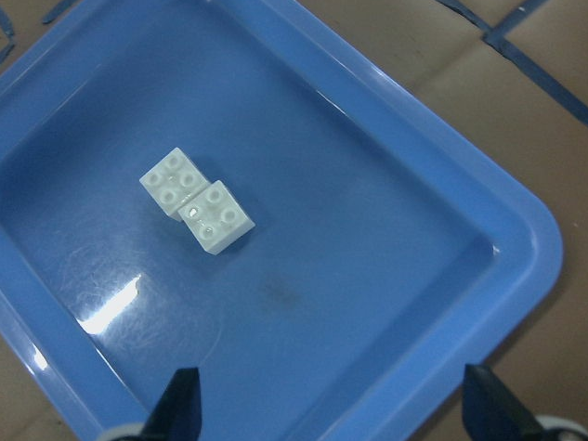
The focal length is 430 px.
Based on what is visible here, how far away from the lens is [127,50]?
1.022 feet

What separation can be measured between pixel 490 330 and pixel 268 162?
161 millimetres

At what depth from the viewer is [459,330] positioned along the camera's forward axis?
0.225 meters

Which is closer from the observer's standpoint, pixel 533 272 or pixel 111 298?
pixel 533 272

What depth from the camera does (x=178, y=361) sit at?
0.262m

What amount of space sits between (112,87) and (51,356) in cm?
18.3

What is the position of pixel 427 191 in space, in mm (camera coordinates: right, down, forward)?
(81, -17, 257)

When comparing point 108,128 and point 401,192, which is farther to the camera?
point 108,128

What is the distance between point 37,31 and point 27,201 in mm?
138

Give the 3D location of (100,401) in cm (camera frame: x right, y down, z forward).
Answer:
(-11.2, 10.6, 25.2)

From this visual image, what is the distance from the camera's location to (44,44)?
0.287m

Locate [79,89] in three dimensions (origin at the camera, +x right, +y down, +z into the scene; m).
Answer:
(-0.155, -0.095, 0.312)

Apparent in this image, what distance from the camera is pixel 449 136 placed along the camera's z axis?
0.756 ft

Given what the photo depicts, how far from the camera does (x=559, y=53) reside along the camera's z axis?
0.264 meters

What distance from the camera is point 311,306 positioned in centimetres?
25.7

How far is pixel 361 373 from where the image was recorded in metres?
0.246

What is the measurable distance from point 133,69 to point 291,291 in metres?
0.195

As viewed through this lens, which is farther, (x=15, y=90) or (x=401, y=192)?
(x=15, y=90)

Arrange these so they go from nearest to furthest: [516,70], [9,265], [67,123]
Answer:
[516,70]
[9,265]
[67,123]

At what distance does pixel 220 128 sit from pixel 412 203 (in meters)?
0.135

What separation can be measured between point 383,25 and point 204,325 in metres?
0.227

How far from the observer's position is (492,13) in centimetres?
27.6

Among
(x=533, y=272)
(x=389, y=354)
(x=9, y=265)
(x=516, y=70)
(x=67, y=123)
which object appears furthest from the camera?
(x=67, y=123)
